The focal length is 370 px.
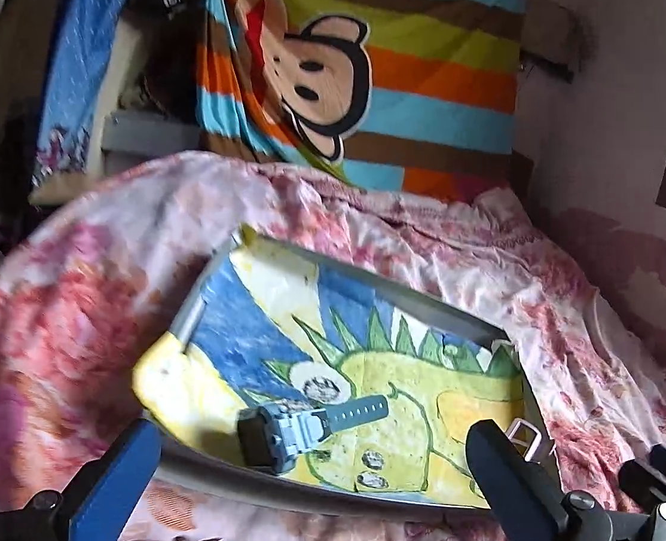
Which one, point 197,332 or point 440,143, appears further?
point 440,143

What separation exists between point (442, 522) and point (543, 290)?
96.7 centimetres

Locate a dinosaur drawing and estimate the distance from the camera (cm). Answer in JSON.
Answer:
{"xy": [379, 380], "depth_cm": 32.3}

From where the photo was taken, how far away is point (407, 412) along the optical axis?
11.89 inches

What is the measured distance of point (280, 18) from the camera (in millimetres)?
1241

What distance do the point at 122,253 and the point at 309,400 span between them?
24.8 cm

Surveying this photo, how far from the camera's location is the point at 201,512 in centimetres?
16.8

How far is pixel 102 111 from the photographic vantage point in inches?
41.19

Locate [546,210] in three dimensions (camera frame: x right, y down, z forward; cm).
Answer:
(107.9, -33.3, 163.3)

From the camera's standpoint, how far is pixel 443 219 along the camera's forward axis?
138.6 centimetres

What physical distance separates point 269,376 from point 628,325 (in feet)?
4.270

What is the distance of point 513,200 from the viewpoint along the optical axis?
4.943ft

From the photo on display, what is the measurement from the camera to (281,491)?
0.197m

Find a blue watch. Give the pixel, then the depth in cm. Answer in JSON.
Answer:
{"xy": [302, 428], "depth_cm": 19.2}

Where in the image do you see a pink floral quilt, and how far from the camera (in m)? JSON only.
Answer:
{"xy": [21, 356], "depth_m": 0.191}

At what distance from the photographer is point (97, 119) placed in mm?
1038

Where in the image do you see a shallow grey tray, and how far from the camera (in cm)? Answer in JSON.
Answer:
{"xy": [415, 308], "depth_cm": 42.1}

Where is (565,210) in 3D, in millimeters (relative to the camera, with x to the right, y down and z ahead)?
(1106, -318, 1489)

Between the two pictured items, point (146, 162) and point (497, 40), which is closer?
point (146, 162)

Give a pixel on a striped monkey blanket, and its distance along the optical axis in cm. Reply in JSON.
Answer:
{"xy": [361, 63], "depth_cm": 139.2}

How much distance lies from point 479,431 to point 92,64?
3.768 ft
